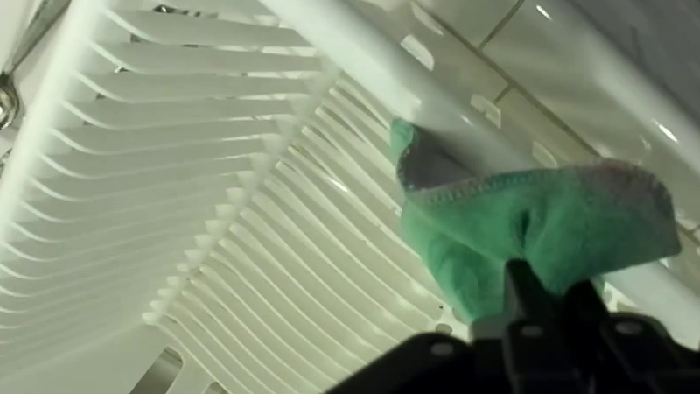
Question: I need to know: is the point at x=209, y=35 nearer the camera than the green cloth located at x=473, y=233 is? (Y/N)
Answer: N

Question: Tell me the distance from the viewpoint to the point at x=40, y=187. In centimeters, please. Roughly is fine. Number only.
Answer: 29

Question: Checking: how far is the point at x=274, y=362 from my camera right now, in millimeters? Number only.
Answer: 443

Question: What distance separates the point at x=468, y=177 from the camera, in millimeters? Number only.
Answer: 219

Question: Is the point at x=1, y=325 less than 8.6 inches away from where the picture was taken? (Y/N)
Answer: N

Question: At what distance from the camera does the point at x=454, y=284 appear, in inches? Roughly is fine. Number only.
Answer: 7

